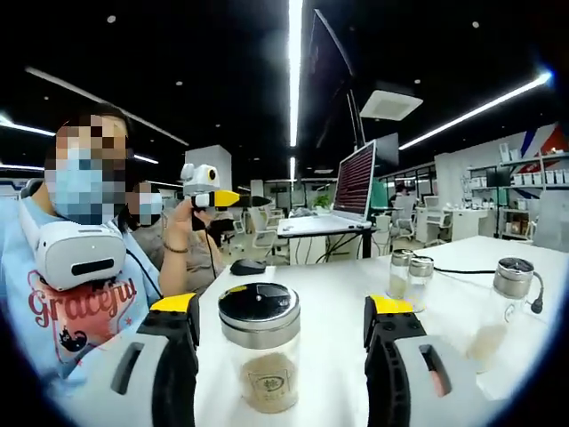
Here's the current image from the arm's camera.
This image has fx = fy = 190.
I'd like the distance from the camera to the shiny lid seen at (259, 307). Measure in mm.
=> It's roughly 102 millimetres from the lens.
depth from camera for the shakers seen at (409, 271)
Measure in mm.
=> Its depth is about 240 millimetres.
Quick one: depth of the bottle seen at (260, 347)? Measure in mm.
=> Close to 88 millimetres.
